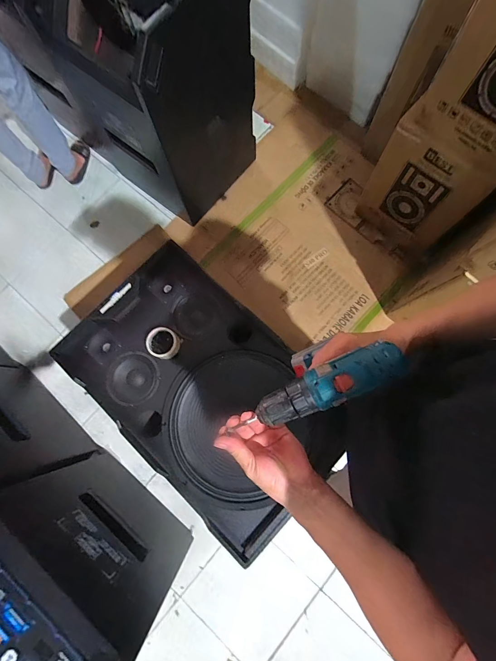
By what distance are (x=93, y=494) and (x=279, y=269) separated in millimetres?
1215

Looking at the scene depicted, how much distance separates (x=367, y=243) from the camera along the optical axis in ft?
5.065

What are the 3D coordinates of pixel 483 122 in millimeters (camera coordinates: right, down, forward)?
(684, -605, 893)

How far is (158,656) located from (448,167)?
6.958 feet

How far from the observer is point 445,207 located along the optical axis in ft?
3.954

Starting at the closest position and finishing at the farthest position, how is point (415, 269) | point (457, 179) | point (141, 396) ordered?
point (141, 396), point (457, 179), point (415, 269)

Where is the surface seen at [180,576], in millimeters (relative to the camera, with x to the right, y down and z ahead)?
(-280, 1018, 1269)

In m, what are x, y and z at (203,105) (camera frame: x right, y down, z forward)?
(-0.158, -0.803, 1.098)

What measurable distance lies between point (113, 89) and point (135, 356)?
2.755ft

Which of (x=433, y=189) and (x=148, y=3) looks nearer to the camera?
(x=148, y=3)

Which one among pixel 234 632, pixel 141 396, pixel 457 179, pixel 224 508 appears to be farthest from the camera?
pixel 234 632

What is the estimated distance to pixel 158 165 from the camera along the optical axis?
48.47 inches

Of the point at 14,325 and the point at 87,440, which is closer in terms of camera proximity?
the point at 87,440

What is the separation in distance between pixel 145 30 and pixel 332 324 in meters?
1.205

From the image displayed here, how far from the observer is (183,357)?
3.018 feet

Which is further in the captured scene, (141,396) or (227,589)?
(227,589)

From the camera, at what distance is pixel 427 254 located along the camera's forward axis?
1.435m

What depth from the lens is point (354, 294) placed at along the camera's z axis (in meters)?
1.500

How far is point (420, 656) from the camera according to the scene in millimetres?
303

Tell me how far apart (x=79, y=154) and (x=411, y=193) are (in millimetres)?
1647

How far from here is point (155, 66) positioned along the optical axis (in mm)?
846

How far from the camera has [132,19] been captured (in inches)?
40.60

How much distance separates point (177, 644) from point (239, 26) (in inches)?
87.34
